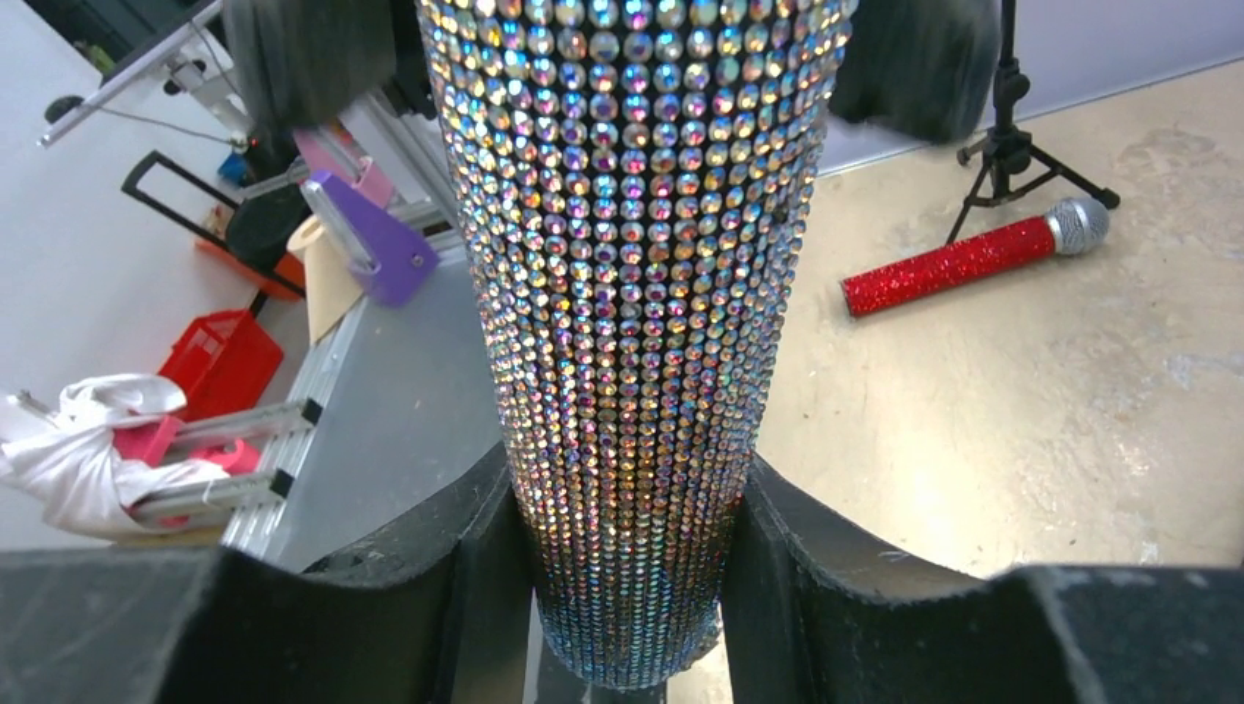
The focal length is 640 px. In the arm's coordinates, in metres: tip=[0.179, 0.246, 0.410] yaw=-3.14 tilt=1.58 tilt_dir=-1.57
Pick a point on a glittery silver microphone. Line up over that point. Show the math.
Glittery silver microphone: at (633, 125)
Where the gripper would land: below the picture
Offset right in the picture ≈ 0.038 m
Offset up in the picture ≈ -0.027 m, after correcting for the viewing angle (in raw pixels, the point is above the landing spot)
Picture right, in the arm's axes = (cos(yaw), sin(yaw)) = (cos(-3.14), sin(-3.14)) = (-1.000, -0.002)
Picture up, in the arm's axes = (-sin(yaw), cos(yaw)) = (0.002, -1.000)
Move = offset right * picture right + offset up * picture up = 0.038 * (-1.000, -0.002) + (-0.027) * (0.002, -1.000) = (-0.038, 0.027) m
Goal = tip + move = (0.179, 0.246) + (-0.038, 0.027) = (0.141, 0.273) m
Length of the move = sqrt((-0.038)^2 + 0.027^2) = 0.047 m
Lined up to begin with (within 0.02 m)? 0.047 >= 0.02, so no
